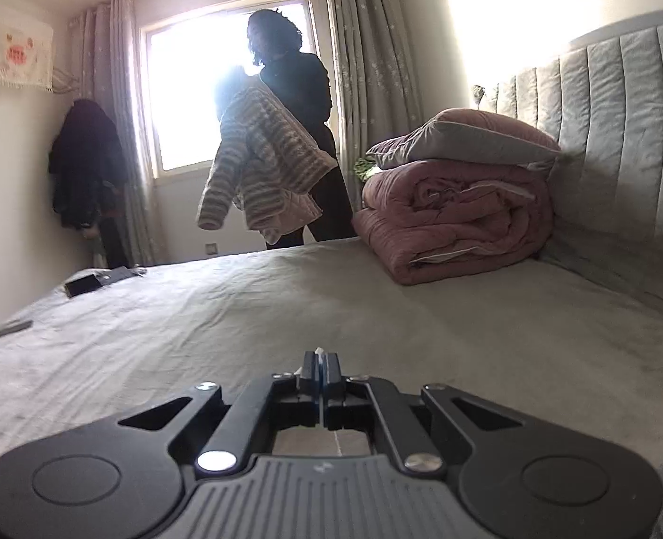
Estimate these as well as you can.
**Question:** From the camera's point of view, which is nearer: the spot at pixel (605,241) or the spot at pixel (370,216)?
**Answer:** spot at pixel (605,241)

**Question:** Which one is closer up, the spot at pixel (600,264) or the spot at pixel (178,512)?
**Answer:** spot at pixel (178,512)

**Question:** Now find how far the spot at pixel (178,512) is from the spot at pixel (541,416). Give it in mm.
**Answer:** 441

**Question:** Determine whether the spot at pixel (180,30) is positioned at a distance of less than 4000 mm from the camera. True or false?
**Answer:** True.

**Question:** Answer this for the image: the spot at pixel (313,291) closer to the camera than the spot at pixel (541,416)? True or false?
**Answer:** False.

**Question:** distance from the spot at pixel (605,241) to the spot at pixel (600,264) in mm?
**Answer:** 59

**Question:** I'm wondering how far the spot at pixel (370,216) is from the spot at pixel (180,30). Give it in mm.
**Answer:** 2425

